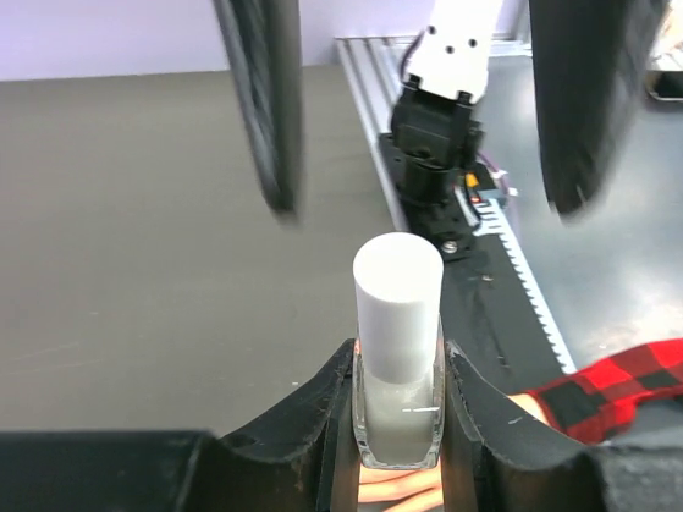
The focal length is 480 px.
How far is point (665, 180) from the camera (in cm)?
62.5
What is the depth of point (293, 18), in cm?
7.5
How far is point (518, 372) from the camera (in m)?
0.45
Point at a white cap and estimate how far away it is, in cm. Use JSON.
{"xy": [397, 268], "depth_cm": 8.1}
